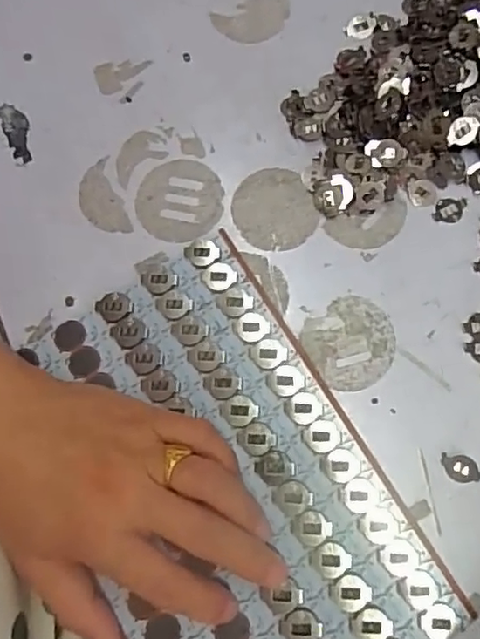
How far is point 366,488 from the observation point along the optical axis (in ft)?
1.012

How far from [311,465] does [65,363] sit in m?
0.150

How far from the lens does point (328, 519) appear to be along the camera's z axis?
0.309m

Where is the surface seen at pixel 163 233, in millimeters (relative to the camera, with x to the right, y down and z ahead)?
(-43, -55, 362)

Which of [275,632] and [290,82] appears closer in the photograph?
[275,632]

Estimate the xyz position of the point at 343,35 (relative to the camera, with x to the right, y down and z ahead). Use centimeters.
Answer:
(7.1, -19.1, 37.1)

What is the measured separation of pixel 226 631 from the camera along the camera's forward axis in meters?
0.308

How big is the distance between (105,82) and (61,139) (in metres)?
0.048

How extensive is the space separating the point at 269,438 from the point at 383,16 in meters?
0.283

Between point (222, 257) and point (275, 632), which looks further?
point (222, 257)

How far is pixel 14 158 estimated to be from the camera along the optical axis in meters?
0.386

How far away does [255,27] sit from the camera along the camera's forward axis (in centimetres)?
38.1

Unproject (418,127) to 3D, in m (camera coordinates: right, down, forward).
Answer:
(0.110, -0.118, 0.336)

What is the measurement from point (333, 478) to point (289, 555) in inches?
1.77

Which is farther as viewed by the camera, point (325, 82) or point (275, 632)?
point (325, 82)

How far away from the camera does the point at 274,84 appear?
1.211ft

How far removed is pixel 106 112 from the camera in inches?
15.13

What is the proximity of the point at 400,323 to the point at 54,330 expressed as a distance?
20.1 cm

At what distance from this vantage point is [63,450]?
0.294 meters

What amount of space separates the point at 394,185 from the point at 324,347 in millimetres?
109

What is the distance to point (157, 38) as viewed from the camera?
1.270ft
